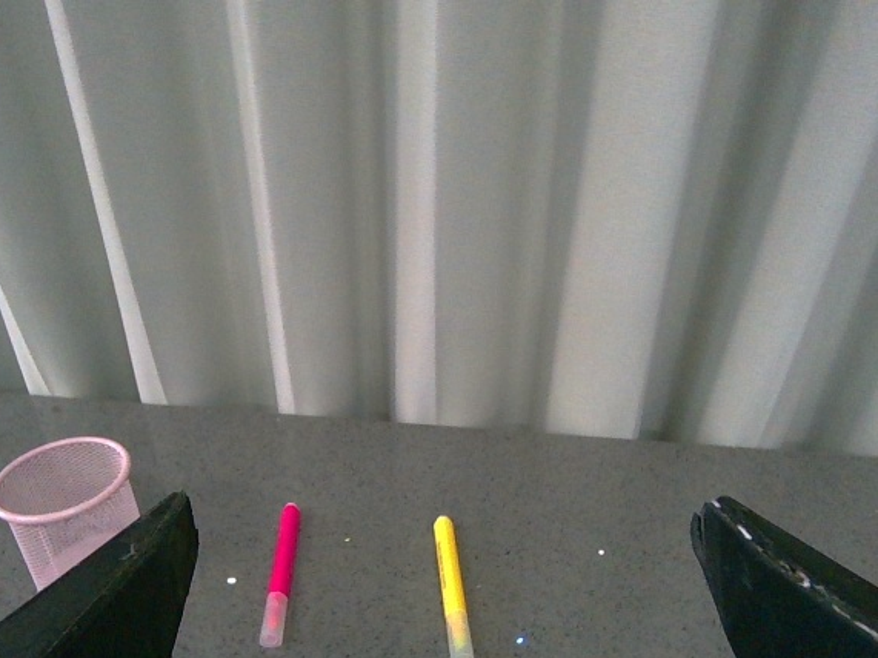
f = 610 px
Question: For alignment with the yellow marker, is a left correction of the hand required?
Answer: No

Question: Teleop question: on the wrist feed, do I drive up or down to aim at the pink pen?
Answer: down

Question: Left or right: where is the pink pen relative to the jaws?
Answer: left

